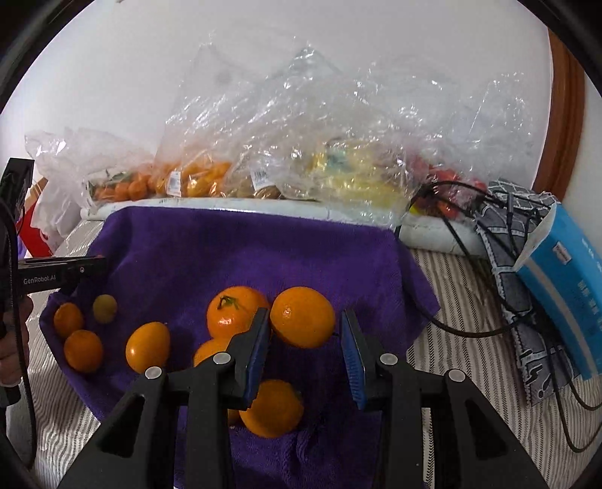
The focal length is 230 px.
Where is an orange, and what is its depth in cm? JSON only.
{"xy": [301, 316], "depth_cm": 10.6}
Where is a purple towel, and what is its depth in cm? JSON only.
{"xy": [170, 258], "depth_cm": 21.3}
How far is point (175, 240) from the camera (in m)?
0.227
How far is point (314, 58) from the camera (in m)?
0.232
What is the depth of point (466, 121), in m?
0.222
